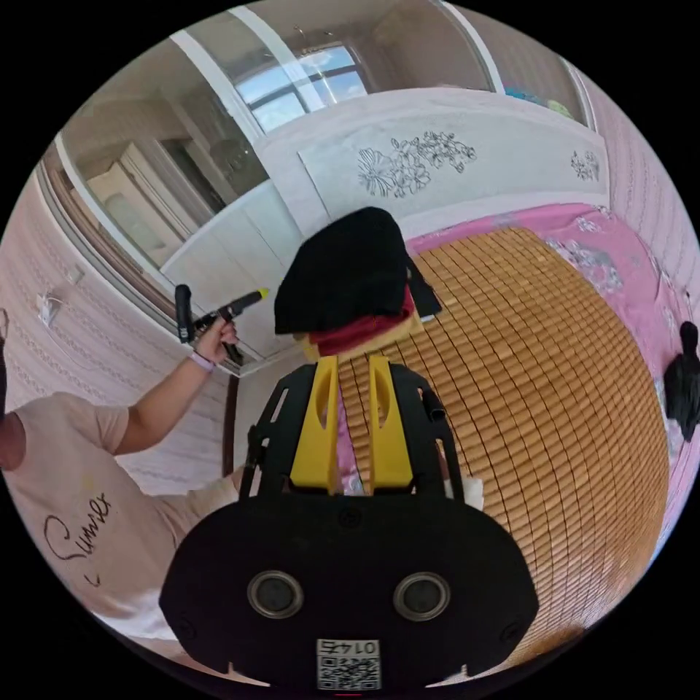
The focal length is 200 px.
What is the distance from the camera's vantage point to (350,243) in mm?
516
